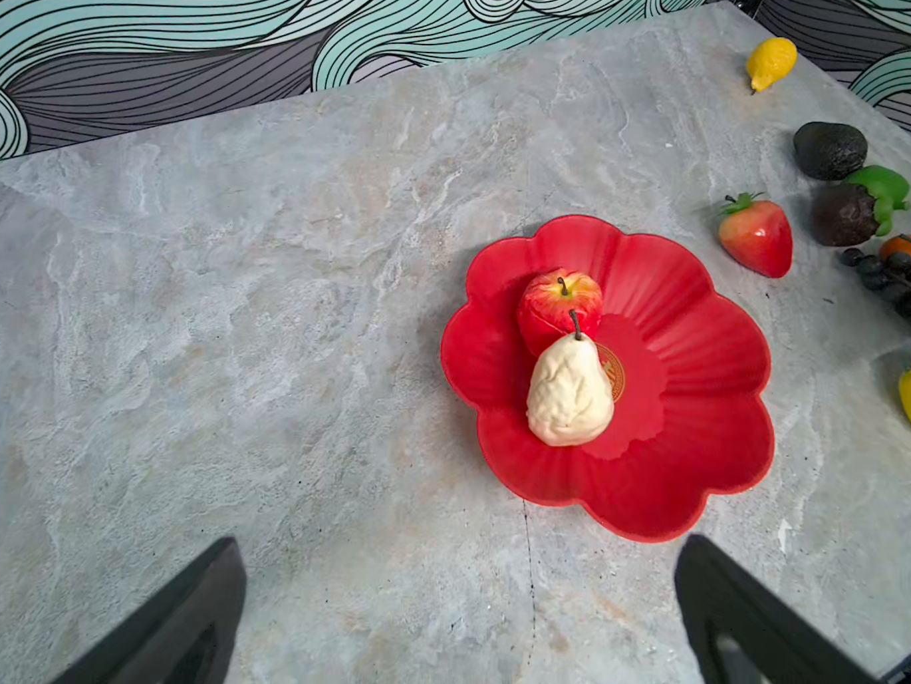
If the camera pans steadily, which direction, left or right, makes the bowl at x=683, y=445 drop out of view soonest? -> left
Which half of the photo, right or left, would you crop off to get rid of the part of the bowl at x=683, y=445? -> right
